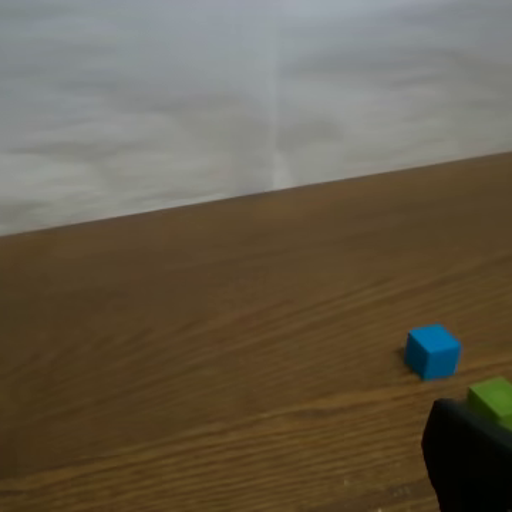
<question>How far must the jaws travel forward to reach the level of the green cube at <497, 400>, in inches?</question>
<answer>~6.0 in</answer>
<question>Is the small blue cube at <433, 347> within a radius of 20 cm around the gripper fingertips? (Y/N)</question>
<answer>N</answer>
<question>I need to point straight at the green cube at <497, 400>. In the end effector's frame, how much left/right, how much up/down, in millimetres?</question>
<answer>175 mm right, 131 mm down</answer>
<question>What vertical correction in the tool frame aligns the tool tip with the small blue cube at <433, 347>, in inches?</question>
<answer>5.1 in down</answer>
